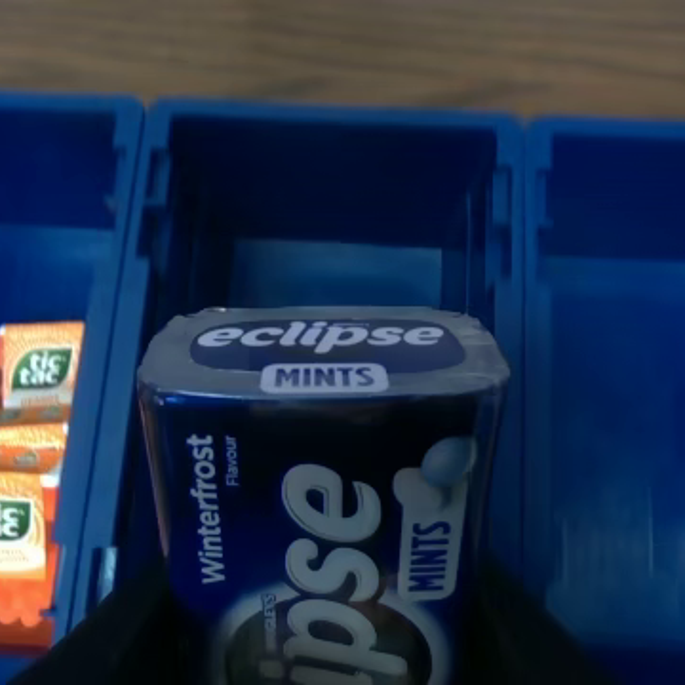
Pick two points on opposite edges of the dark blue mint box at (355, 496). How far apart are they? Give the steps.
True size ≈ 3.5 cm
Opposite edges: (155, 496), (482, 496)
Size in the image = 482 - 155 = 327 px
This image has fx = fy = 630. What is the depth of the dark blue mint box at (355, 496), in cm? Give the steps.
Depth = focal length * true size / size in the image = 630 * 3.5 / 327 = 6.7 cm
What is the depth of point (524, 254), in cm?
15.3
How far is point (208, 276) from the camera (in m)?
0.205
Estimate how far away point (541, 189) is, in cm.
15.9
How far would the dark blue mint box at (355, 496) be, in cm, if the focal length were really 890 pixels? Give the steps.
Depth = focal length * true size / size in the image = 890 * 3.5 / 327 = 9.5 cm
